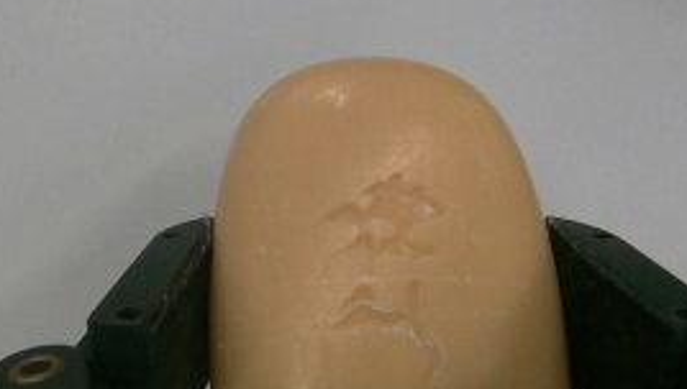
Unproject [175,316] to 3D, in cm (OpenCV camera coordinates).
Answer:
(-2.2, 1.6, 7.2)

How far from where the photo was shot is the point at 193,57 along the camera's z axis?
7.93 inches

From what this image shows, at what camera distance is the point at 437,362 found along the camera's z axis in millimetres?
73

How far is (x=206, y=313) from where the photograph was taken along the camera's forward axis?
3.37 inches

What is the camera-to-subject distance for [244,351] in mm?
76

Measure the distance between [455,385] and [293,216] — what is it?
33 millimetres

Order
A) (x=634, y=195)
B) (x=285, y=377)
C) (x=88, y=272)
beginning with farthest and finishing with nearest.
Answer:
1. (x=634, y=195)
2. (x=88, y=272)
3. (x=285, y=377)

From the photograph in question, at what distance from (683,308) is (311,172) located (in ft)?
0.17

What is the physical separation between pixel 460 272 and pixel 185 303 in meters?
0.04

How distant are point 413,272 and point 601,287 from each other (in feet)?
0.09

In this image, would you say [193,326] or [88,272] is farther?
[88,272]

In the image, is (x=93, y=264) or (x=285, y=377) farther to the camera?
(x=93, y=264)

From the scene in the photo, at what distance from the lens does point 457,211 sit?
0.08 metres

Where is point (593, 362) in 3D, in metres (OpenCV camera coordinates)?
(0.037, 0.025, 0.082)

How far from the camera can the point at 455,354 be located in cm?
7.4

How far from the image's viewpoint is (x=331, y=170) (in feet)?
0.28

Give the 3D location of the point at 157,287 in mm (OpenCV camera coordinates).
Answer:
(-25, 13, 73)

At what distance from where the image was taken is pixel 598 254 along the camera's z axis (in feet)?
0.28

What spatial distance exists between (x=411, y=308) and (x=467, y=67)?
15.0cm

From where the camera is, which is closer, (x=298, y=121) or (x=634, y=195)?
(x=298, y=121)

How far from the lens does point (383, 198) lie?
83 mm

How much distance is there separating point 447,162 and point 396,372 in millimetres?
33

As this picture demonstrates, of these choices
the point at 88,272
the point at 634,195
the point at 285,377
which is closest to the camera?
the point at 285,377
